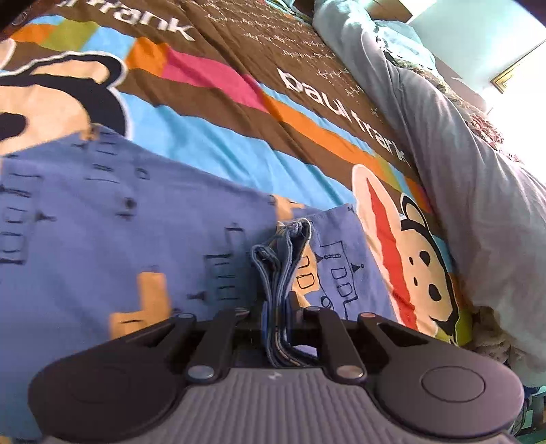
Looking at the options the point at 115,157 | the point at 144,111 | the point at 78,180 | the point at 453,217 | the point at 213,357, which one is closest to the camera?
the point at 213,357

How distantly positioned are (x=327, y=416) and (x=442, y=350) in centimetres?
4.6

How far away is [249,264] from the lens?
7.08 inches

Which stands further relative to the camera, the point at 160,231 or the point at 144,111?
the point at 144,111

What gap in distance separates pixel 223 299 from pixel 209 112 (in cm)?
19.3

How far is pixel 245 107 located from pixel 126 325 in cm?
26.9

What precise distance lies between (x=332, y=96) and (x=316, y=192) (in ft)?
1.078

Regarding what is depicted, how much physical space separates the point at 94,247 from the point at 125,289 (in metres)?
0.030

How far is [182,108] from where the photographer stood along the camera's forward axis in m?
0.218

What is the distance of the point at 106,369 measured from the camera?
0.054 meters

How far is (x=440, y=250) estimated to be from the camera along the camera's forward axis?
479 mm

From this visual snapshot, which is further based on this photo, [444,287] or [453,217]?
[453,217]

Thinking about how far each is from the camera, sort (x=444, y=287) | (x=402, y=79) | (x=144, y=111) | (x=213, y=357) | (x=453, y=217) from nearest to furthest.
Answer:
1. (x=213, y=357)
2. (x=144, y=111)
3. (x=444, y=287)
4. (x=453, y=217)
5. (x=402, y=79)

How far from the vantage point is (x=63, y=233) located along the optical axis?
0.105m

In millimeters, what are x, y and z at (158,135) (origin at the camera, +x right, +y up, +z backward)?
(-100, 87, -187)

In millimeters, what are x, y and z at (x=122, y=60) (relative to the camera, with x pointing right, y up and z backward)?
(-174, 202, -195)

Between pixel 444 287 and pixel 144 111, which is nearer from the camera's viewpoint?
pixel 144 111

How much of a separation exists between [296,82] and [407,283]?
1.306 ft

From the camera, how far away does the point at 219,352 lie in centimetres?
6.8

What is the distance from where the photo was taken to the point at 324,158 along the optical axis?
337mm

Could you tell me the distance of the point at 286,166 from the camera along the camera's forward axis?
0.274 meters

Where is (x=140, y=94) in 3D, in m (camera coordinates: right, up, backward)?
(-0.131, 0.139, -0.191)

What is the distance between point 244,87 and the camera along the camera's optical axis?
0.990ft
